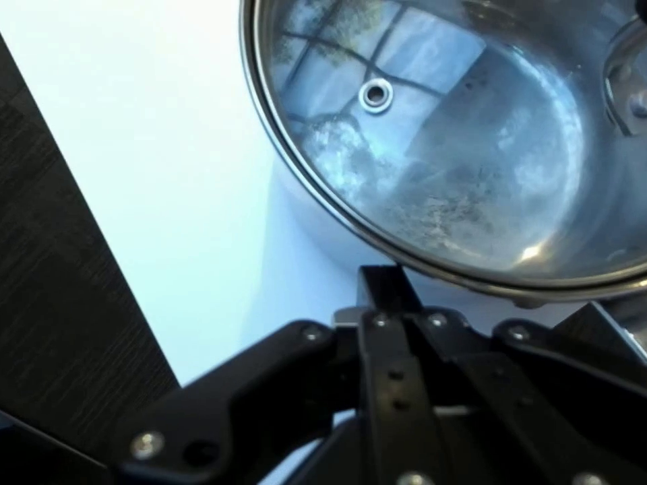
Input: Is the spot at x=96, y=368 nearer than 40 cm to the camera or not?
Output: no
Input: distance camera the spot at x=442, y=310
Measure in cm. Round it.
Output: 14
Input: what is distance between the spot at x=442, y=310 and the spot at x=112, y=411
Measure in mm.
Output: 906
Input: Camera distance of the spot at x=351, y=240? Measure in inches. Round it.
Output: 9
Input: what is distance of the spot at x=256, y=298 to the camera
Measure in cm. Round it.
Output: 23
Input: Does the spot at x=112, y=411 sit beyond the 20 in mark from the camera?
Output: yes
